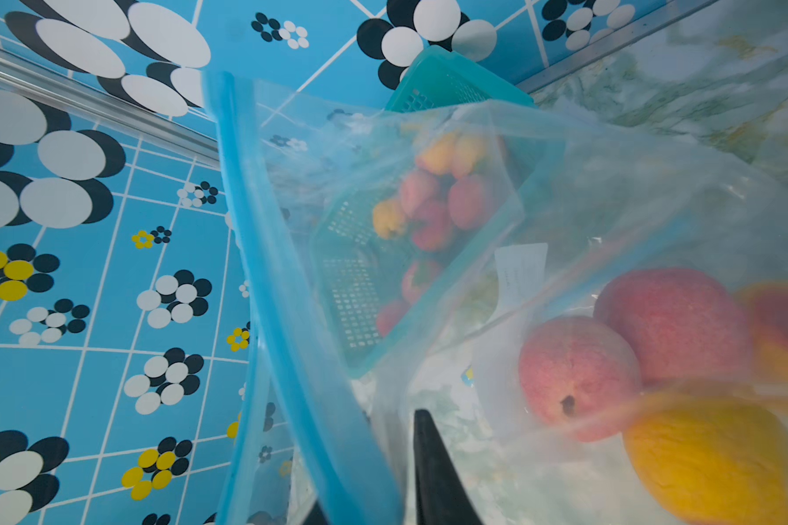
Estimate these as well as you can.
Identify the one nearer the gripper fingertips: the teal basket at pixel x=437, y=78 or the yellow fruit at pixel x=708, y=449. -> The yellow fruit
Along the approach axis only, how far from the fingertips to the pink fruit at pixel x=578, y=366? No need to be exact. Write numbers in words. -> Nine centimetres
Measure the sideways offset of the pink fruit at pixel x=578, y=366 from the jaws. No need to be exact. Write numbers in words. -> Right by fourteen centimetres
